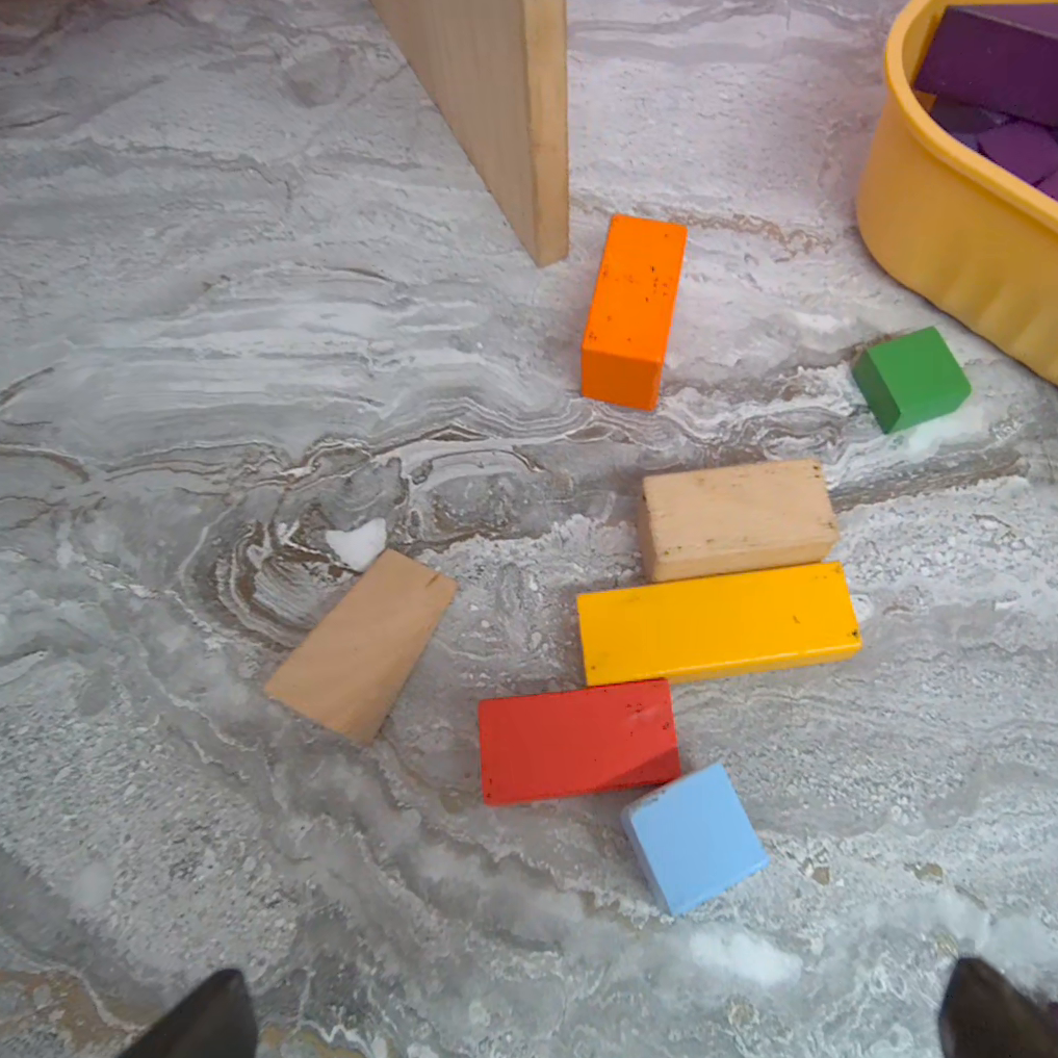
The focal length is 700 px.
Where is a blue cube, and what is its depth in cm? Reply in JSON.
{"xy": [693, 836], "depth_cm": 19.2}
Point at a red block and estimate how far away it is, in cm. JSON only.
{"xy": [575, 740], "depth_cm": 21.4}
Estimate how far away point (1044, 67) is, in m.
0.260
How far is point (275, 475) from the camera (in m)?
0.257
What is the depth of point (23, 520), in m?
0.249
